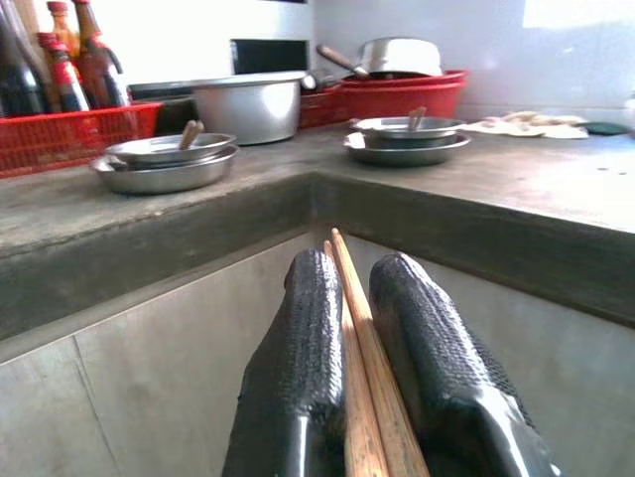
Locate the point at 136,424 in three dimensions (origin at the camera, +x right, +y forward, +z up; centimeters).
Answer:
(-20.8, 46.6, -22.0)

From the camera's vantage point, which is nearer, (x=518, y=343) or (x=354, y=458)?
(x=354, y=458)

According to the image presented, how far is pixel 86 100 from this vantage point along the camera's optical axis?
2.221 feet

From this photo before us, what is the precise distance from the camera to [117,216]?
40.9 cm

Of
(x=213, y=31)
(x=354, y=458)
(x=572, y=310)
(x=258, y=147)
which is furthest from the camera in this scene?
(x=213, y=31)

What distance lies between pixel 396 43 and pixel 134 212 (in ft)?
2.03

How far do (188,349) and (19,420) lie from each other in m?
0.17

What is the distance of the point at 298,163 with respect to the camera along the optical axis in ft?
1.97

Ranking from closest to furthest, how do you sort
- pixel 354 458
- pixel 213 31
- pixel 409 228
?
pixel 354 458
pixel 409 228
pixel 213 31

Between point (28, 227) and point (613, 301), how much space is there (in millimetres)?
540

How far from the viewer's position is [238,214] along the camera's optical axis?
483 millimetres

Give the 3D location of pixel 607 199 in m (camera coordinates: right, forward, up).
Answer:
(0.288, 0.397, 0.034)

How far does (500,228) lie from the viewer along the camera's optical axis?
1.278ft

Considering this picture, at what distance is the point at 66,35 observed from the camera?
0.69m

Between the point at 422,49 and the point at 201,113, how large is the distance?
0.45 metres

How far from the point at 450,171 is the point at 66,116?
1.889 ft

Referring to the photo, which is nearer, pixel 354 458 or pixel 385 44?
pixel 354 458

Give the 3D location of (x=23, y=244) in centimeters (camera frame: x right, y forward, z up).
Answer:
(-25.4, 35.0, -0.9)

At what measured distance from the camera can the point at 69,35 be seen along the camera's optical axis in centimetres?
69.8

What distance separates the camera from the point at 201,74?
3.267 feet

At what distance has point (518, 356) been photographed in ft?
1.46

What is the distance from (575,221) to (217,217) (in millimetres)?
357

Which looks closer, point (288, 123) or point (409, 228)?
point (409, 228)
